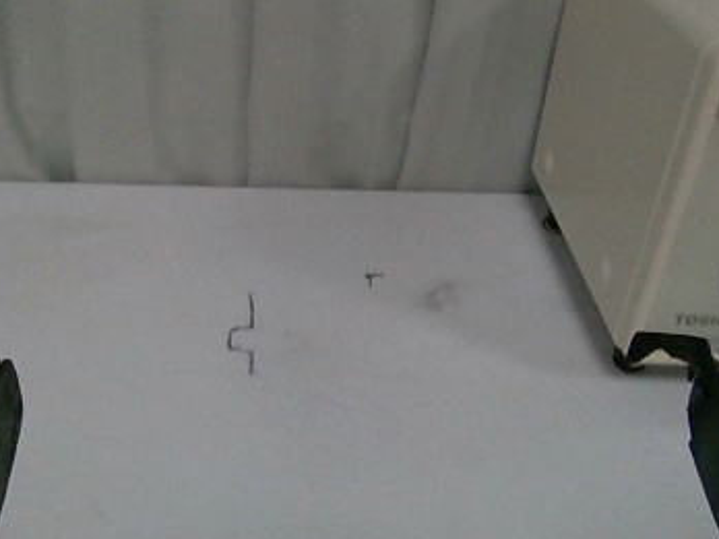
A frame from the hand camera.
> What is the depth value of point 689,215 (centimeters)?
Approx. 40.2 centimeters
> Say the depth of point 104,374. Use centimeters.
Approx. 45.4 centimeters
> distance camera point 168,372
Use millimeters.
Approx. 458 millimeters
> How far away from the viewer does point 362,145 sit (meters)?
Approx. 0.587 meters
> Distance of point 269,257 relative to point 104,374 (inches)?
Approx. 5.6 inches
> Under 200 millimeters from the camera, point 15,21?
Nope
